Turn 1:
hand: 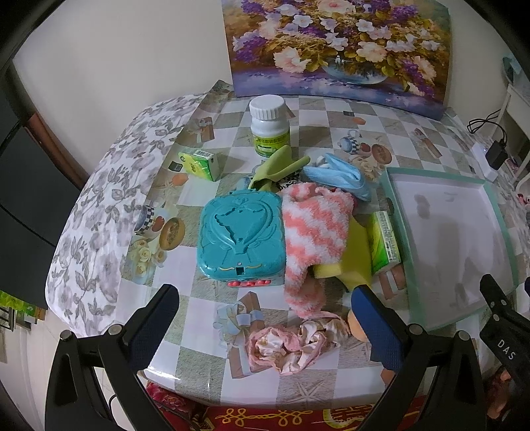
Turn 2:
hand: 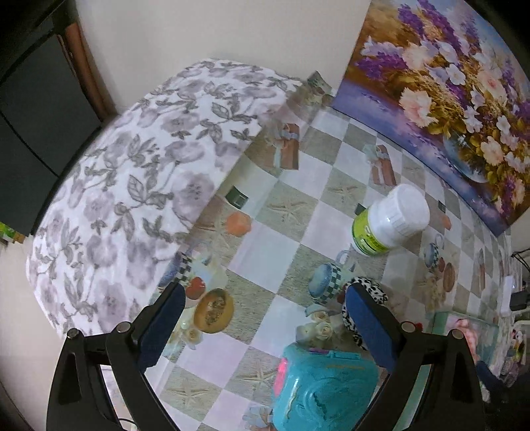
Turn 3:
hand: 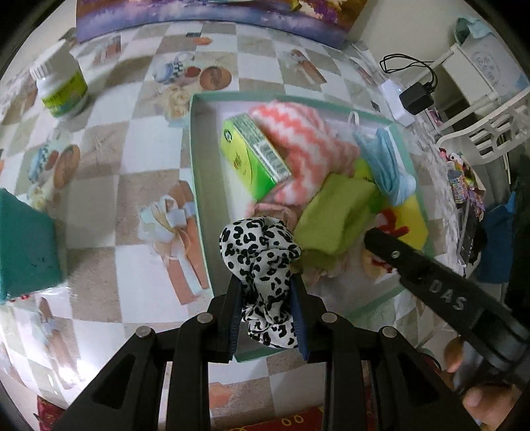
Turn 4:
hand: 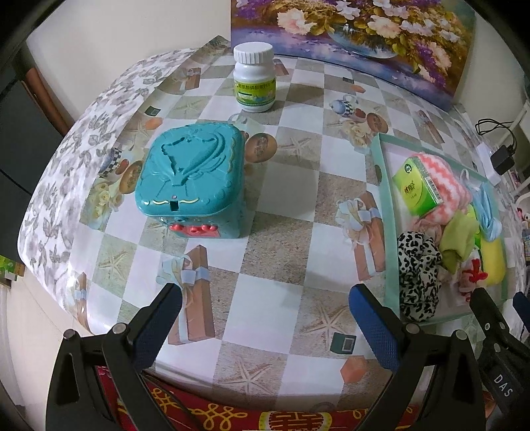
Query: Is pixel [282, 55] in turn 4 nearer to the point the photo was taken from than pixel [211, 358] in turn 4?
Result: No
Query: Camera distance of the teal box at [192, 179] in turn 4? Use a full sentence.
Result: The camera is separated from the teal box at [192, 179] in turn 4 by 0.125 m.
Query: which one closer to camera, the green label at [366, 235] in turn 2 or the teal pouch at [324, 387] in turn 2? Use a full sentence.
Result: Of the green label at [366, 235] in turn 2 and the teal pouch at [324, 387] in turn 2, the shallower in depth is the teal pouch.
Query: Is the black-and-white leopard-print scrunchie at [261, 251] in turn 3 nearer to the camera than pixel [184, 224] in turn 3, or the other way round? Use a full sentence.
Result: Looking at pixel [184, 224] in turn 3 and the black-and-white leopard-print scrunchie at [261, 251] in turn 3, the camera sits closer to the black-and-white leopard-print scrunchie at [261, 251] in turn 3.
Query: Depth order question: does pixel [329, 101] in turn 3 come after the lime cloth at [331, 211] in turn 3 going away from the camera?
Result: Yes
